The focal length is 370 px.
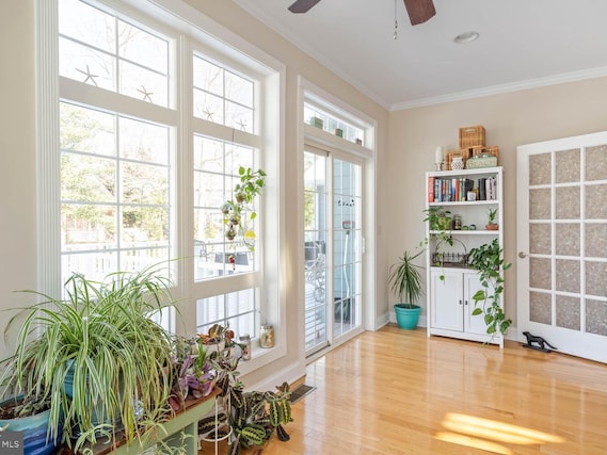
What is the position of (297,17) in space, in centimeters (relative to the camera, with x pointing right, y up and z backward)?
(-5, 155, -272)

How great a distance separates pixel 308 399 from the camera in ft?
8.94

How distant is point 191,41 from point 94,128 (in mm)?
875

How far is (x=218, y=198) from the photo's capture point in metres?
2.50

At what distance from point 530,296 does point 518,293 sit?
109 millimetres

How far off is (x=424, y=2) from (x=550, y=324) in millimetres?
3425

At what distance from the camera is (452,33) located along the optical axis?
9.86 feet

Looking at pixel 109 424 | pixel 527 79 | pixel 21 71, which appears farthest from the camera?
pixel 527 79

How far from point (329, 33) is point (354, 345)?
9.89 feet

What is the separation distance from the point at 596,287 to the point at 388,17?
311 centimetres

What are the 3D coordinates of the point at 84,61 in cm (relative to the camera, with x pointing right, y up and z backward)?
(-108, 82, -177)

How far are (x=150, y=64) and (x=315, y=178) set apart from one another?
75.1 inches

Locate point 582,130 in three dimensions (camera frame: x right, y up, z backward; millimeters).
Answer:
(2871, 1000, -3894)

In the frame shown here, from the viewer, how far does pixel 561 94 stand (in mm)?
3995

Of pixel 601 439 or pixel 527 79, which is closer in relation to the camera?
pixel 601 439

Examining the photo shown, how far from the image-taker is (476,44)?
3.21 metres

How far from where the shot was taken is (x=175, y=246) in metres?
2.16

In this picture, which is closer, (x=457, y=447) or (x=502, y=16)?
(x=457, y=447)

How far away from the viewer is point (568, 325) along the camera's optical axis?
3.73 metres

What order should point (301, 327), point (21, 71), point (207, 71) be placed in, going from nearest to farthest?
point (21, 71) < point (207, 71) < point (301, 327)

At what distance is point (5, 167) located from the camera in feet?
4.64

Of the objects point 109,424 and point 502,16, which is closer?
point 109,424

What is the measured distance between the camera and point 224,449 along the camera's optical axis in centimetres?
210
